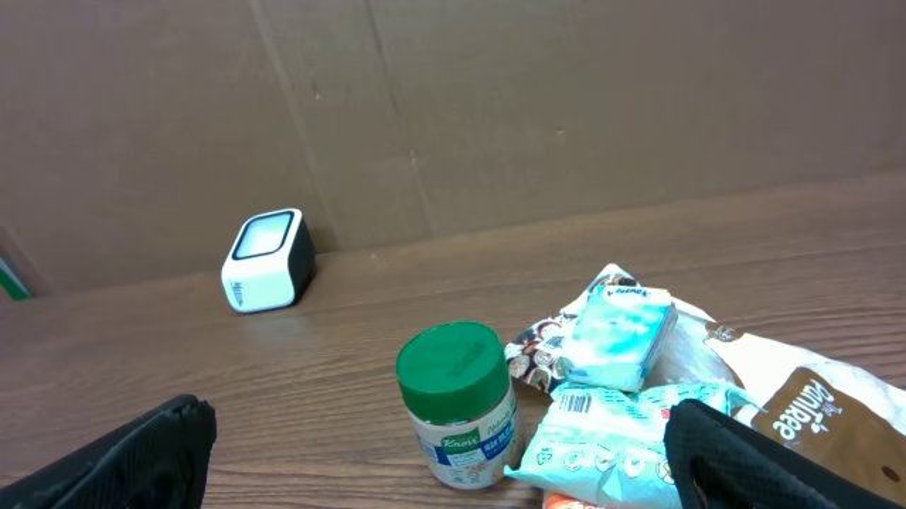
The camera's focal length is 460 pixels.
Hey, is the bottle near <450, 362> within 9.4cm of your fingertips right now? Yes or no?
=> no
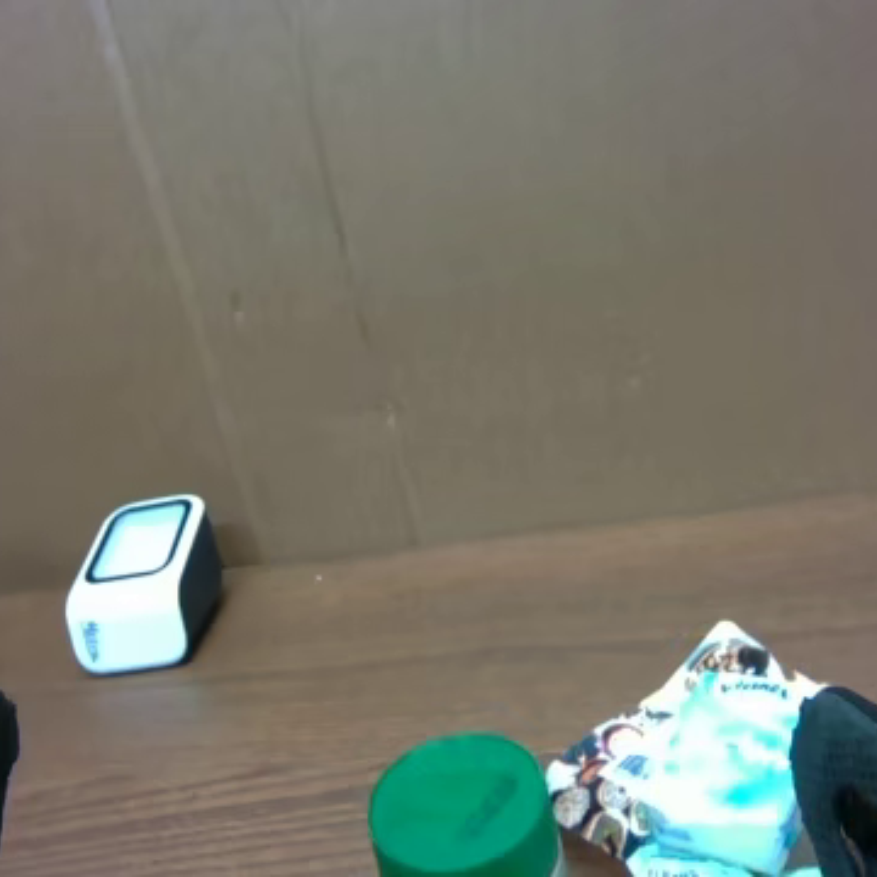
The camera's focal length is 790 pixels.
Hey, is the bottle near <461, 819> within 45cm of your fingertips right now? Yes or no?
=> yes
